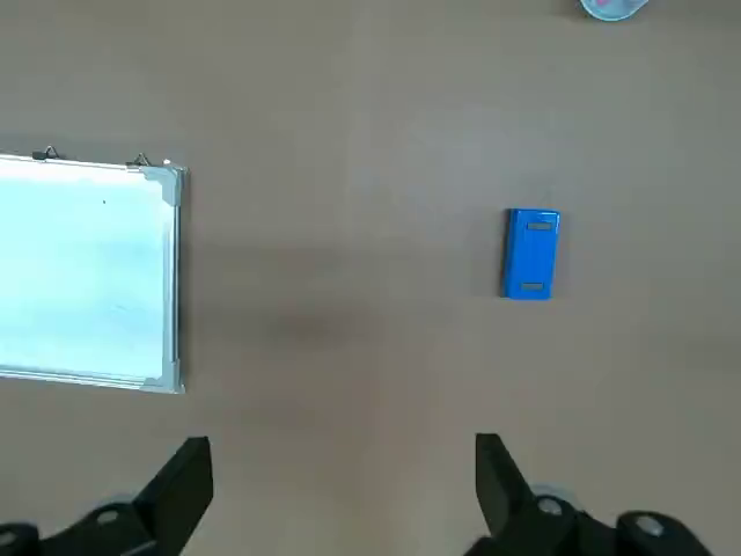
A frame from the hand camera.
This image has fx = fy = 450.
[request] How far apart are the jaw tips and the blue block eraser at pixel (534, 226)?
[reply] Around 434 mm
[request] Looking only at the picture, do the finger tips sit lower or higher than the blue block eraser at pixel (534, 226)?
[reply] Lower
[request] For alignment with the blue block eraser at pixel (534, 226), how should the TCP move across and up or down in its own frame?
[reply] Right 197 mm, up 74 mm
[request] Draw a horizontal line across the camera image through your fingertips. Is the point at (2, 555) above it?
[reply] No
